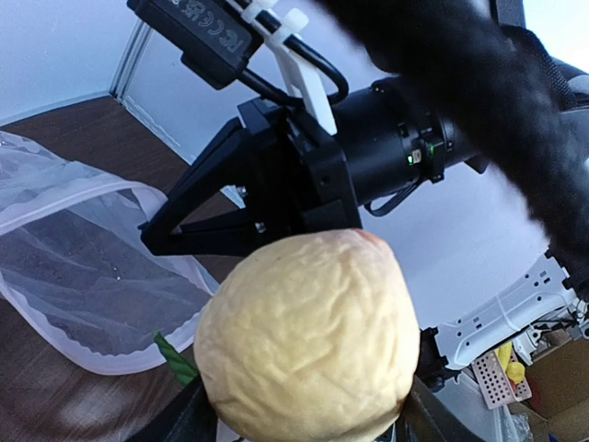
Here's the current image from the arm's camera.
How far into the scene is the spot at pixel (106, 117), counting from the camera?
The spot at pixel (106, 117) sits about 470 mm away.

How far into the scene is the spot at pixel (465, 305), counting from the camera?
The spot at pixel (465, 305) sits about 616 mm away.

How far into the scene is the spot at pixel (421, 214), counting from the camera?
The spot at pixel (421, 214) sits about 539 mm away.

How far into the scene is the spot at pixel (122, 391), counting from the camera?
The spot at pixel (122, 391) sits about 247 mm away.

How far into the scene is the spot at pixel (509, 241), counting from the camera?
The spot at pixel (509, 241) sits about 519 mm away.

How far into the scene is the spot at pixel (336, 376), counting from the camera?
The spot at pixel (336, 376) sits about 65 mm away.

